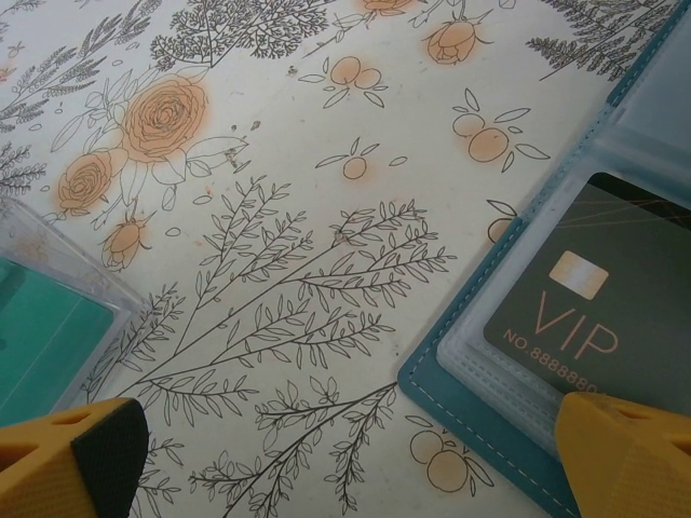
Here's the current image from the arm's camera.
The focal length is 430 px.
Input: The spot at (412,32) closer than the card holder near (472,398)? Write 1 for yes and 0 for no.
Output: 0
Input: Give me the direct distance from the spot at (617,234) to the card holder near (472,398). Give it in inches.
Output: 2.1 in.
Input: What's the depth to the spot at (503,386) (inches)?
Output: 4.2 in.
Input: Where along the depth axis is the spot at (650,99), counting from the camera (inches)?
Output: 4.7 in.
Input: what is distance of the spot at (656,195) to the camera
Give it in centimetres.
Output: 10.3 cm.
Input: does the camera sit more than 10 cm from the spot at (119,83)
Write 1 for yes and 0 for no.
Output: 1
